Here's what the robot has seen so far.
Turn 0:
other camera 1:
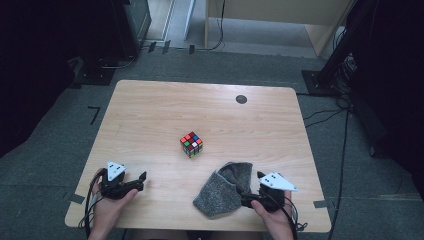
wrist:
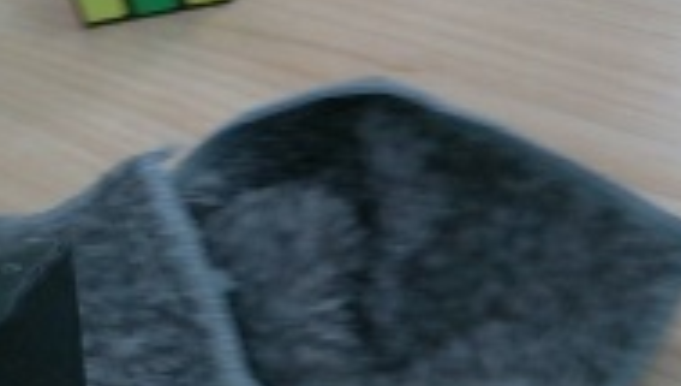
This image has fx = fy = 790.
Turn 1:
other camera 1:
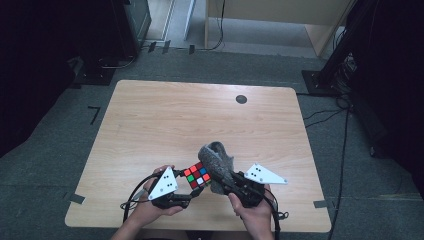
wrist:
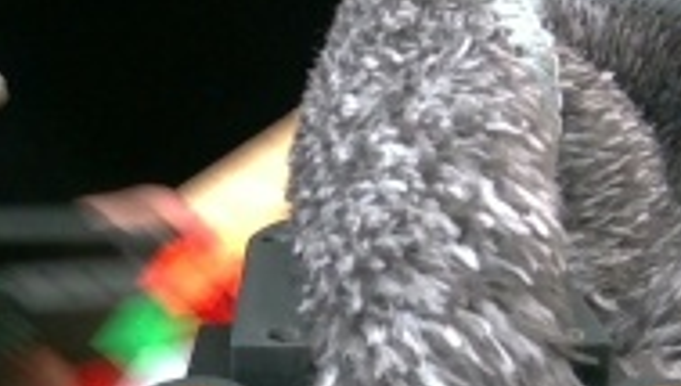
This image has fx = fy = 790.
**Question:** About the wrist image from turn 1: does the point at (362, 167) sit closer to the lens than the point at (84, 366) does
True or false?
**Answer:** True.

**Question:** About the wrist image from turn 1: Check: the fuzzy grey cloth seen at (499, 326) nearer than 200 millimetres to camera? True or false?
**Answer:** True.

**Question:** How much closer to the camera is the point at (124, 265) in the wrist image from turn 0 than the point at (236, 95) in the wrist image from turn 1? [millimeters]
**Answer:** 1106

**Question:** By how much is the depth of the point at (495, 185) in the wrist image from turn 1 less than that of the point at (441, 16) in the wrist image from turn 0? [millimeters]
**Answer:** 194

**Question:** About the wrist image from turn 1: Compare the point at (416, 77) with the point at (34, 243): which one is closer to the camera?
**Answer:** point at (416, 77)

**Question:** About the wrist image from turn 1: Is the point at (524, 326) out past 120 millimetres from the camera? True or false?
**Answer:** False.

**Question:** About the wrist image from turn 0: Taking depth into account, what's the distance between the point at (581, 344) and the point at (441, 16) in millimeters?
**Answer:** 136

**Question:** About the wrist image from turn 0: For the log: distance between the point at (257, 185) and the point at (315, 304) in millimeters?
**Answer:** 39

